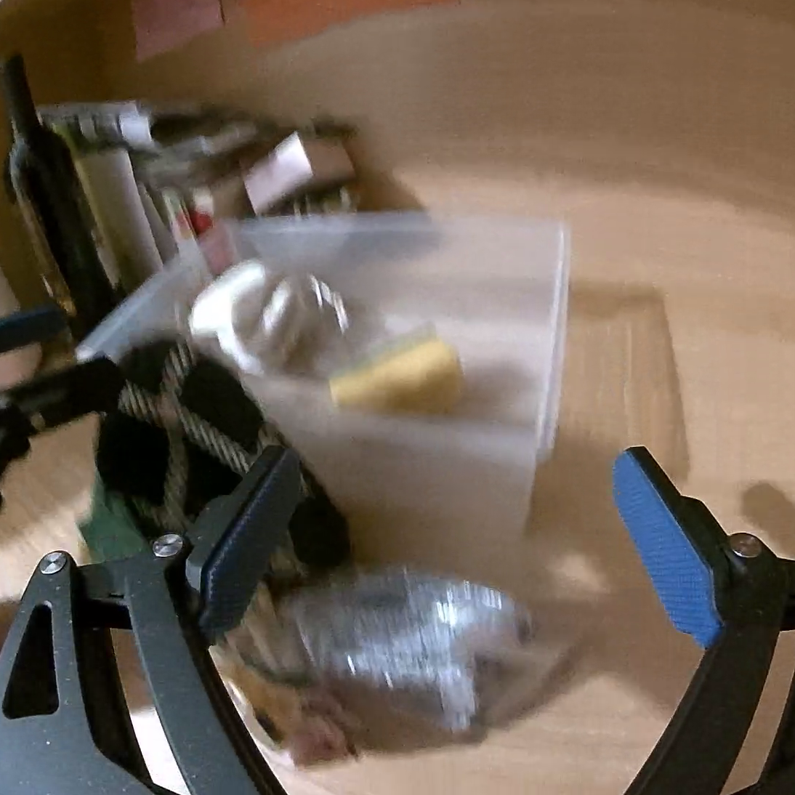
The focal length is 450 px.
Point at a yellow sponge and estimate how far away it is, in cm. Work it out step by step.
Position in the image: (416, 375)
Endpoints: (340, 373), (462, 373)
Size in pixels = 462 - 340 = 122 px
Actual size ~ 6.2 cm
Depth = focal length * actual size / size in pixels = 450 * 6.2 / 122 = 22.9 cm
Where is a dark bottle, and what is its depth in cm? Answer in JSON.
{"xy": [81, 280], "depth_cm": 28.2}
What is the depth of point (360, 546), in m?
0.181
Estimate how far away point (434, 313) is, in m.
0.310
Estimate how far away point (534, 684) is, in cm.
12.7
